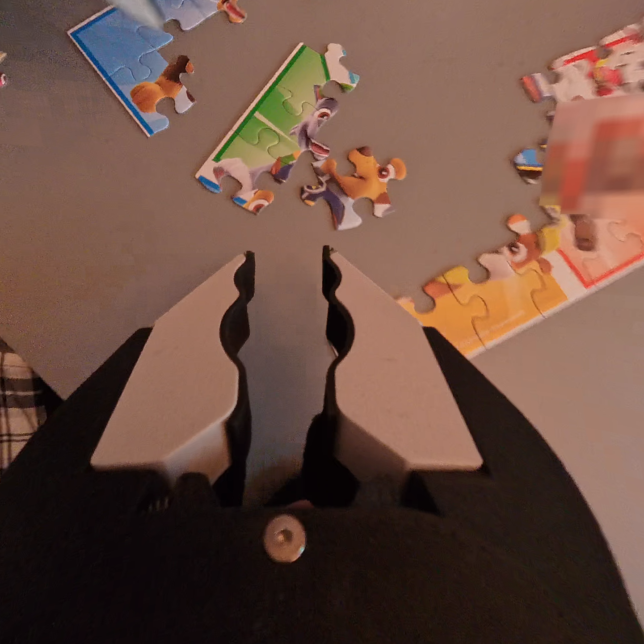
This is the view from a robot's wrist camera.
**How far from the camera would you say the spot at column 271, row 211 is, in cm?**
Estimated at 17.8 cm.

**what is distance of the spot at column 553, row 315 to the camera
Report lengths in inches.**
7.5 in from the camera.

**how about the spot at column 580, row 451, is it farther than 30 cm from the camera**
nope

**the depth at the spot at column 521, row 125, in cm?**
19.8 cm from the camera.

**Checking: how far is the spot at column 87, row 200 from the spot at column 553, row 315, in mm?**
approx 240 mm

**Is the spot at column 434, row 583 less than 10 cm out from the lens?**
yep

